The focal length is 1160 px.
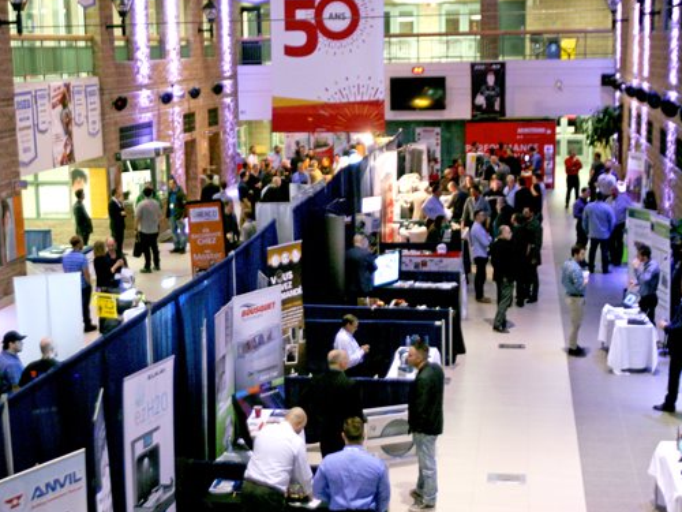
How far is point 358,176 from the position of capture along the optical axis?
20.1m

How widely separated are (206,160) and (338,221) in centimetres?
1618

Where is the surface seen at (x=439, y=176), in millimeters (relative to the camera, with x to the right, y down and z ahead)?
(2606, -2085, 30691)

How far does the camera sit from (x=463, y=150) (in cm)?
3437

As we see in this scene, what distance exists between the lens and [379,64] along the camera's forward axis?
15516 millimetres

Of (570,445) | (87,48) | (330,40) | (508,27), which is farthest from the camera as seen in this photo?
(508,27)

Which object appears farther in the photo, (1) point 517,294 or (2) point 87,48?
(2) point 87,48

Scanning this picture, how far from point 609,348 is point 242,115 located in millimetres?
21465

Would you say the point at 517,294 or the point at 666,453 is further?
the point at 517,294

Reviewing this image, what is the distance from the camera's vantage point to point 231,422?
10.4 m

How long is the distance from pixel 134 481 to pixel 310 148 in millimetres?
24082

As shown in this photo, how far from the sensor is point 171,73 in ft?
92.2

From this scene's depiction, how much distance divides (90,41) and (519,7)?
19112mm

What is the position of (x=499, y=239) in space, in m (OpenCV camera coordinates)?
(2.28, -0.23, 16.68)

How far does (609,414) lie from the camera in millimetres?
12695

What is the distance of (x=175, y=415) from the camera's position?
9093 mm

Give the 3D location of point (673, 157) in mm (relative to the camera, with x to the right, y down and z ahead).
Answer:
(5891, -1741, 20716)

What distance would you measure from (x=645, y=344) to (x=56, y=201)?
17215 millimetres

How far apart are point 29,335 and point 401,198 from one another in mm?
13335

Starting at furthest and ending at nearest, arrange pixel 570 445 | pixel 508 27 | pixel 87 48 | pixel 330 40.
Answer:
1. pixel 508 27
2. pixel 87 48
3. pixel 330 40
4. pixel 570 445

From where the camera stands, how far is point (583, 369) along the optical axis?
14521 mm

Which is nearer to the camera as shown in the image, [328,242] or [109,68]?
[328,242]

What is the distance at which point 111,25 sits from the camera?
23.5 meters
